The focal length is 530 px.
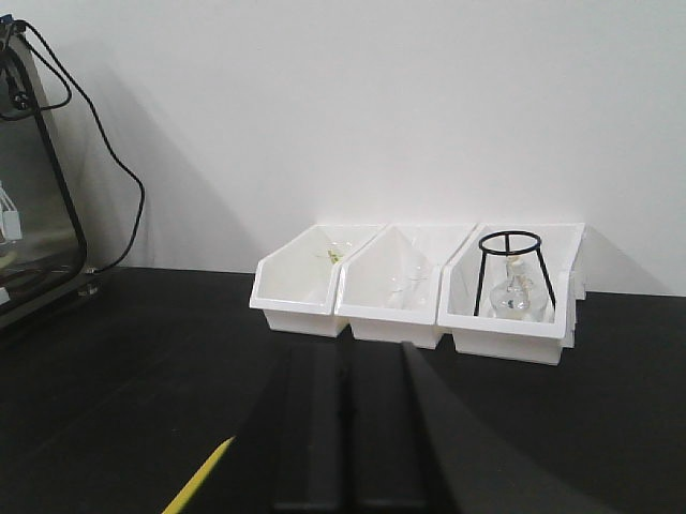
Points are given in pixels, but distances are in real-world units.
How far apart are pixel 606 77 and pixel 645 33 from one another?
0.210 feet

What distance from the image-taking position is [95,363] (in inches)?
33.96

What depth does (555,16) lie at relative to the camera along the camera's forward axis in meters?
0.689

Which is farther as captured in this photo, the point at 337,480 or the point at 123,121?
the point at 123,121

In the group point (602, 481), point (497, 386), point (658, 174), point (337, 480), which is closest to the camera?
point (337, 480)

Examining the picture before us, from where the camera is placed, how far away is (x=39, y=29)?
1.143 metres

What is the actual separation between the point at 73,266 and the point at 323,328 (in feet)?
2.080

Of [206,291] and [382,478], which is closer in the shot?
[382,478]

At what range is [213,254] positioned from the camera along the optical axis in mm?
1152

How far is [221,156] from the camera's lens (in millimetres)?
1041

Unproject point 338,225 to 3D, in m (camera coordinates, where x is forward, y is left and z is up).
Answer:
(0.968, 0.008, 0.024)

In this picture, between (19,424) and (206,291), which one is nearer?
(19,424)

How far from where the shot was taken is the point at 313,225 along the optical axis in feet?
3.278

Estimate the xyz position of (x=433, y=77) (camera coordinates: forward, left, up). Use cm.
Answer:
(79.1, -13.5, 24.1)

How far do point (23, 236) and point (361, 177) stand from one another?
682 mm

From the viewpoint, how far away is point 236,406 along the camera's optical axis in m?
0.679

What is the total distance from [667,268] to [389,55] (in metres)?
0.501

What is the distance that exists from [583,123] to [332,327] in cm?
45.2

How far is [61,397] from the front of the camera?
780mm

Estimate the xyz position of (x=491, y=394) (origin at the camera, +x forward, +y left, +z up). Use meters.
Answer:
(0.612, -0.171, -0.180)

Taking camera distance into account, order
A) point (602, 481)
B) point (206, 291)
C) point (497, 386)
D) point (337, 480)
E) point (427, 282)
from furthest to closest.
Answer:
point (206, 291)
point (427, 282)
point (497, 386)
point (602, 481)
point (337, 480)

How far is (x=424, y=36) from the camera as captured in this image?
0.775 metres

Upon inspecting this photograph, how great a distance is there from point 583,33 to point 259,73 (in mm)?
516
